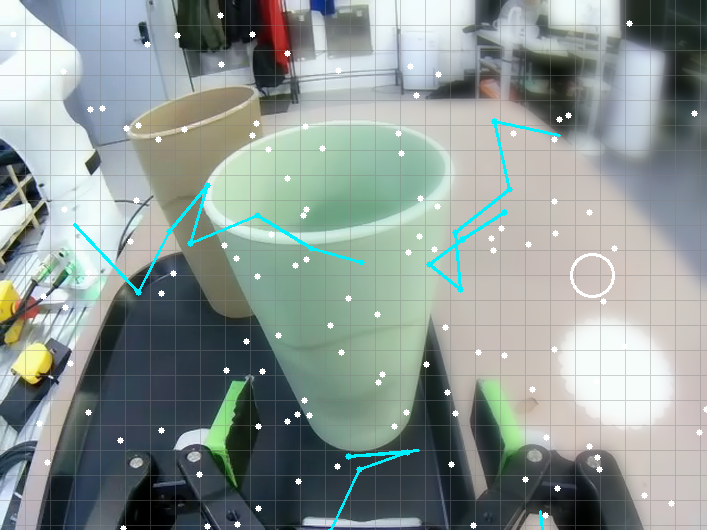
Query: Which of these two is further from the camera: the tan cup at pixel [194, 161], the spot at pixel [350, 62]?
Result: The spot at pixel [350, 62]
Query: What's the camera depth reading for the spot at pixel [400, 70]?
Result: 302.0 cm
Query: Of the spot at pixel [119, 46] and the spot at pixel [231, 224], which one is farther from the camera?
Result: The spot at pixel [119, 46]
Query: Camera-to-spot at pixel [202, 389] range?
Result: 24.4 cm
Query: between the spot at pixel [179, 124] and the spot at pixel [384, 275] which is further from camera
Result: The spot at pixel [179, 124]
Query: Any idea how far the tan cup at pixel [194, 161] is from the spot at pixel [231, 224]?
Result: 11.7 cm
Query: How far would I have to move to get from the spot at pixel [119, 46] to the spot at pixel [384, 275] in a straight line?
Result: 350.1 cm
